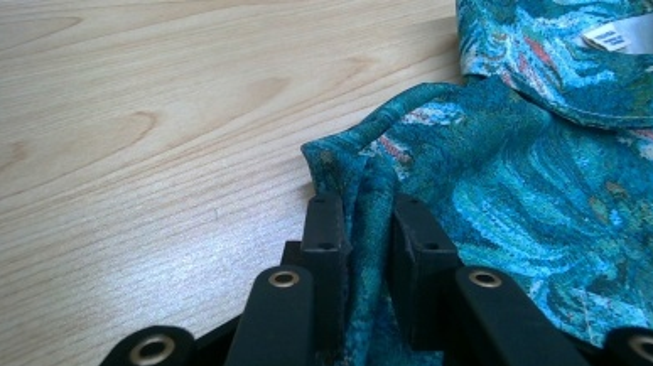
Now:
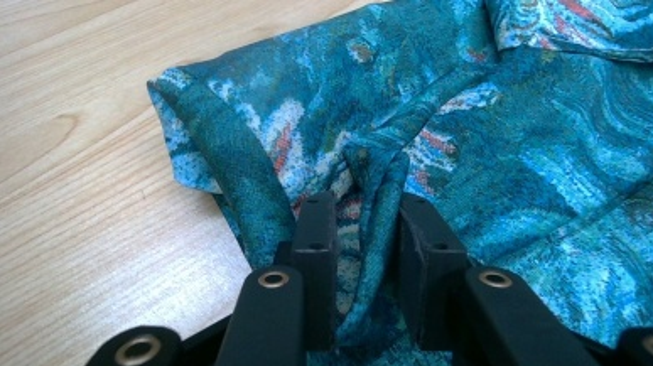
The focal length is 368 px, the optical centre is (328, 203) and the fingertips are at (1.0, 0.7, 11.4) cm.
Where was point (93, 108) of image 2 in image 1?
[173, 111]
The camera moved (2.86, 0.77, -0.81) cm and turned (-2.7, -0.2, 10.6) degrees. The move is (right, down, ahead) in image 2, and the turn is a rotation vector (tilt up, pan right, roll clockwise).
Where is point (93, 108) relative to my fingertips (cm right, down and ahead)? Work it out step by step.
In image 1: (173, 111)
Lens distortion: small
With the camera's turn undone = (173, 111) rotated by (2.7, 0.2, -10.6) degrees = (157, 123)
Shift in x = 157 - 93 = 64 px
Pixels from centre = 157 - 328 = -171 px
Depth = (focal length × move right - pixels from centre × move ahead) / shift = (368 × 2.86 - (-171) × (-0.81)) / 64 = (1052.48 - 138.51) / 64 = 913.97 / 64 = 14.3 cm
Right of the camera = (x - centre x) × depth / focal length = (93 - 328) × 14.3 / 368 = -9.1 cm
Down from the camera = (y - centre y) × depth / focal length = (108 - 203) × 14.3 / 368 = -3.7 cm
From the fingertips = (right, down, depth) - fingertips = (-9.1, -3.7, 14.3) - (1.0, 0.7, 11.4) = (-10.1, -4.4, 2.9) cm
Between the fingers? no
